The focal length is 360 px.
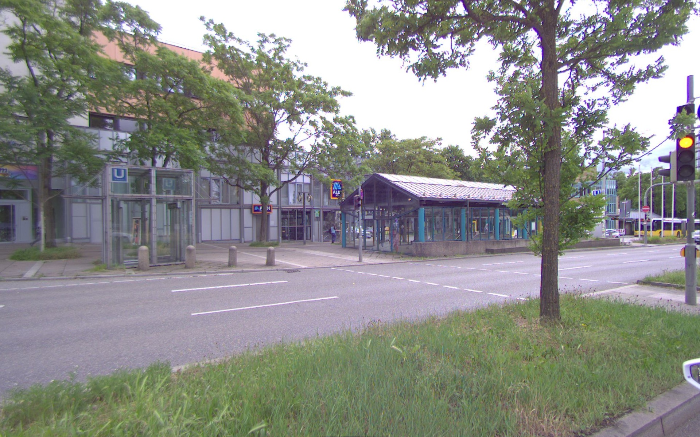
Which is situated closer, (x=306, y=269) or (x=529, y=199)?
(x=529, y=199)

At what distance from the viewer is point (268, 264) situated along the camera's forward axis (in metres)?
13.8

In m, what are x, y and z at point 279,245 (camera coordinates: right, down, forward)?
(-4.72, 1.55, 23.15)

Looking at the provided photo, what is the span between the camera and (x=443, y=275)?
1083 cm

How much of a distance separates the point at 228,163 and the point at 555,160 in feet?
77.2

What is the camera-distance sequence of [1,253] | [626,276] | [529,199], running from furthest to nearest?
[1,253], [626,276], [529,199]

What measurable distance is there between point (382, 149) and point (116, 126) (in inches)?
889

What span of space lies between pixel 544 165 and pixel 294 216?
29.1 metres

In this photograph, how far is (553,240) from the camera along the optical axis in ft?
15.0

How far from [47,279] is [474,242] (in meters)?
19.4

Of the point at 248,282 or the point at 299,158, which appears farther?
the point at 299,158

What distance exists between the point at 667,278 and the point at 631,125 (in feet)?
23.8

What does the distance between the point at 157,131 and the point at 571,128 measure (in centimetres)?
1546

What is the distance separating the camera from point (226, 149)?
23818 millimetres

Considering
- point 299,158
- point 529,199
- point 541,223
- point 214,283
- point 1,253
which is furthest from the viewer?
point 299,158

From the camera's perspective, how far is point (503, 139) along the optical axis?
4.46 metres

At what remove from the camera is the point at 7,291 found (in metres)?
8.58

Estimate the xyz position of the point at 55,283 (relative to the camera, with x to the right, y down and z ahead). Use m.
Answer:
(-7.97, 1.62, 9.64)

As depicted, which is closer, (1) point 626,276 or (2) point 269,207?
(1) point 626,276

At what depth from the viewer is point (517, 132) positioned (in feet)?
13.6

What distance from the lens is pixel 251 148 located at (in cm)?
2481

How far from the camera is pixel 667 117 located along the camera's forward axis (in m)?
3.99

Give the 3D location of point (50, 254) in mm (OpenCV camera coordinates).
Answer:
(-12369, 1303, 14716)
